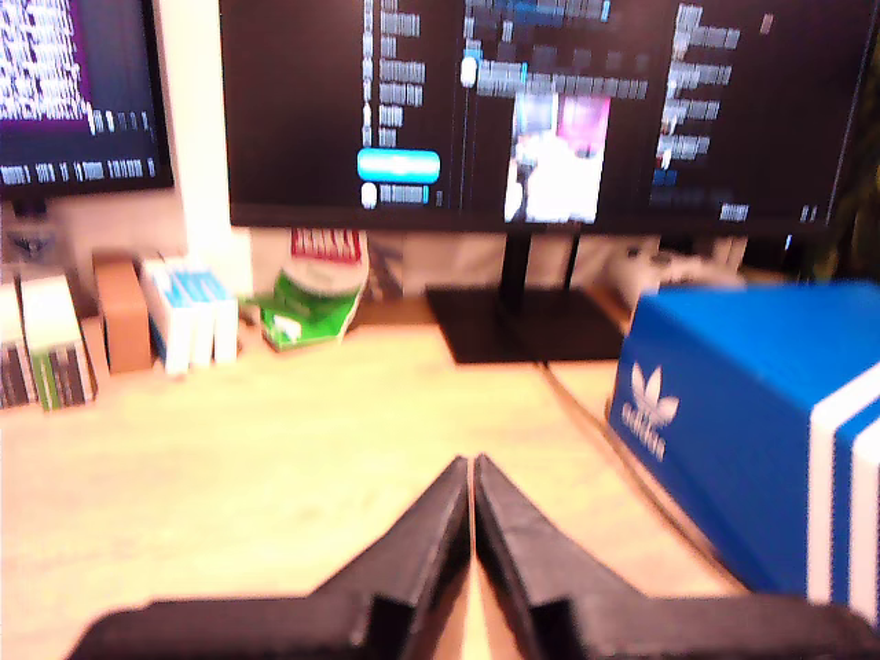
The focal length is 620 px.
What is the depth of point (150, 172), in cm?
50.3
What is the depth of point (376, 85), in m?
0.474
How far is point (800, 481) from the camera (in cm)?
29.8
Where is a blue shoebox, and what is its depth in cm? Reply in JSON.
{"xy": [747, 404], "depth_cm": 33.1}
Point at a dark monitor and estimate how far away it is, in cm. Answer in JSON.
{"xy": [80, 88], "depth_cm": 44.8}
